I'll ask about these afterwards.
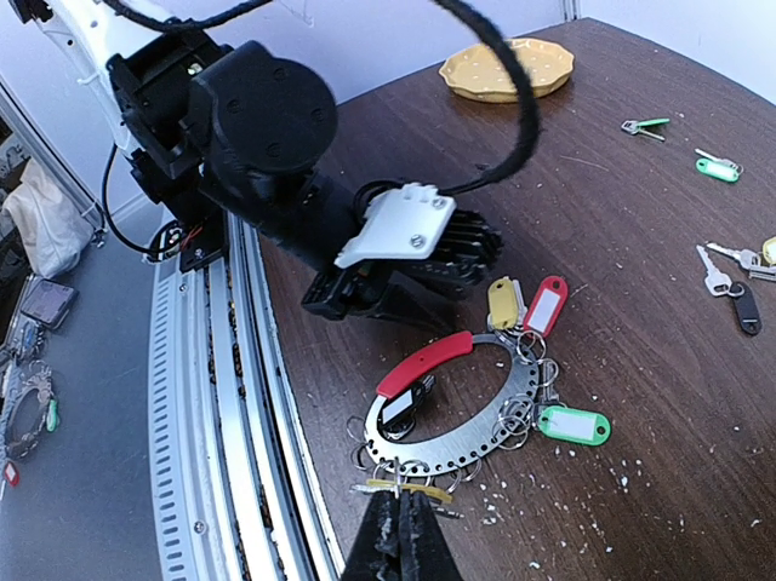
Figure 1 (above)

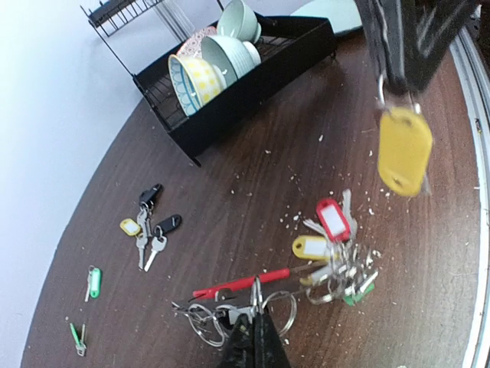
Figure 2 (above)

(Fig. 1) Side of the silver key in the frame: right.
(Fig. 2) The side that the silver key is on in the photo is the left.
